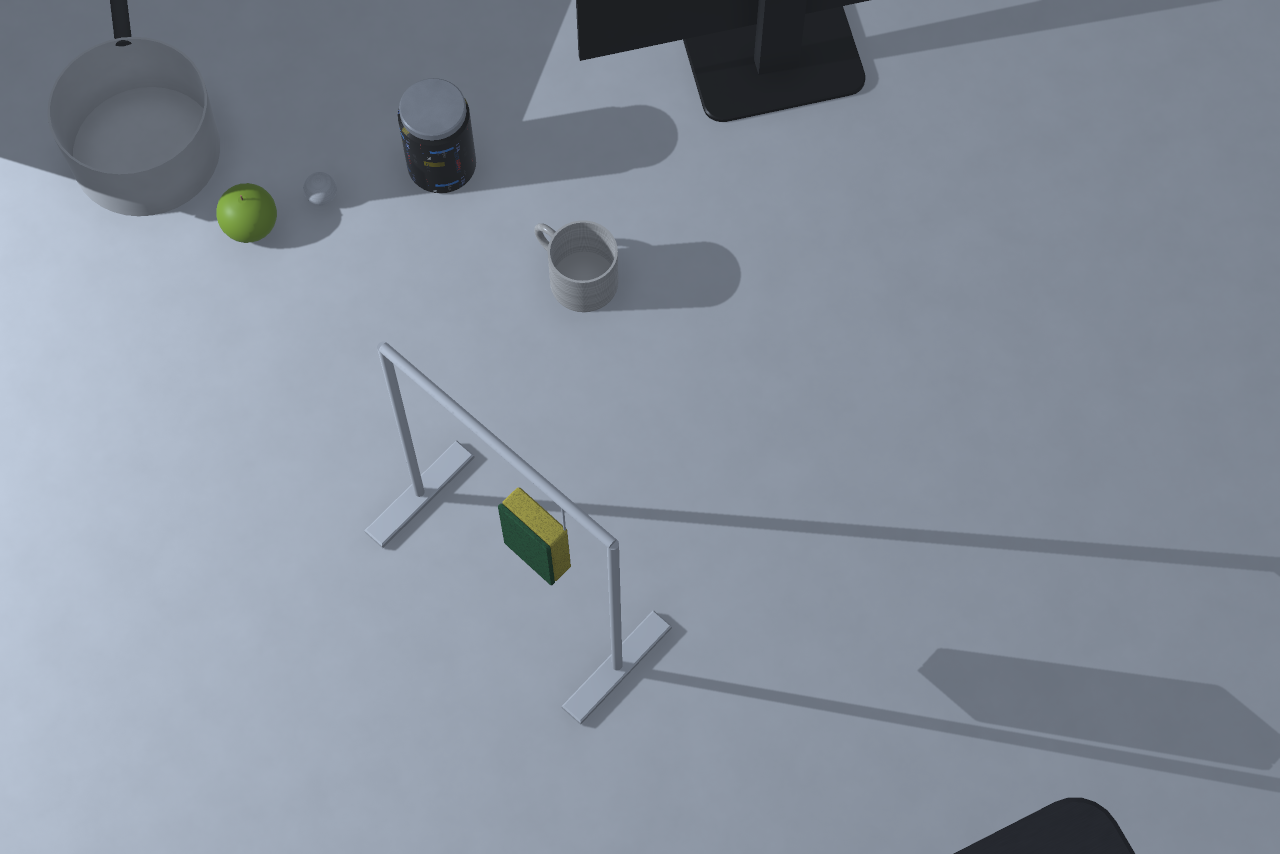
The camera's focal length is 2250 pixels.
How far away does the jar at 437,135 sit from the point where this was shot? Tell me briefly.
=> The jar at 437,135 is at a depth of 2.78 meters.
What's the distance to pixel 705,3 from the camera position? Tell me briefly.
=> Pixel 705,3 lies at roughly 2.83 meters from the camera.
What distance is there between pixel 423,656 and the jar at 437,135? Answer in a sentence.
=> A straight line from pixel 423,656 to the jar at 437,135 would be 0.64 meters long.
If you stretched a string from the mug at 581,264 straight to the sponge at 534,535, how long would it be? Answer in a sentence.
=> In the real scene, the mug at 581,264 and the sponge at 534,535 are separated by 0.60 meters, point to point.
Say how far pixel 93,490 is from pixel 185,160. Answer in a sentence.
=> In the real scene, pixel 93,490 and pixel 185,160 are separated by 0.43 meters, point to point.
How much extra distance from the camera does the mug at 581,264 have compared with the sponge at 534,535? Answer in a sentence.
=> Behind the sponge at 534,535, at a greater camera distance, sits the mug at 581,264, by 0.51 meters.
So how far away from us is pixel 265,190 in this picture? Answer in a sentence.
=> From where the picture was taken, pixel 265,190 is about 2.85 meters away.
